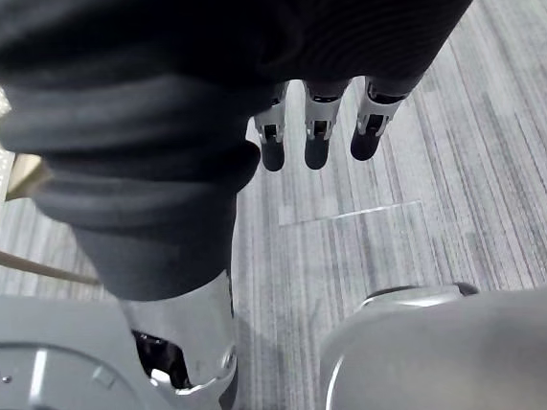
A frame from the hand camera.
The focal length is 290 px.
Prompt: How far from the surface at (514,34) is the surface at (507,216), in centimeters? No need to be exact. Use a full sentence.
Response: The distance from the surface at (507,216) to the surface at (514,34) is 45 centimetres.

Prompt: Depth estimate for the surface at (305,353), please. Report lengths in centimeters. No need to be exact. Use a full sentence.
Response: The distance between the lens and the surface at (305,353) is 58 centimetres.

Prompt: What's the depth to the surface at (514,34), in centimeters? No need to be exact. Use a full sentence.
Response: Along the camera's viewing axis, the surface at (514,34) is 66 centimetres out.

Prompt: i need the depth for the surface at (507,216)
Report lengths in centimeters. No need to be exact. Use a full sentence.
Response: The camera sees the surface at (507,216) at a depth of 53 centimetres.

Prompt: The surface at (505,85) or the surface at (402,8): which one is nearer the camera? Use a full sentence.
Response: Out of the surface at (505,85) and the surface at (402,8), closest to the camera is the surface at (402,8).

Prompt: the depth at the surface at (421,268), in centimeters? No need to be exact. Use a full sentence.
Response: As far as I can tell, the surface at (421,268) is 56 centimetres from the camera.

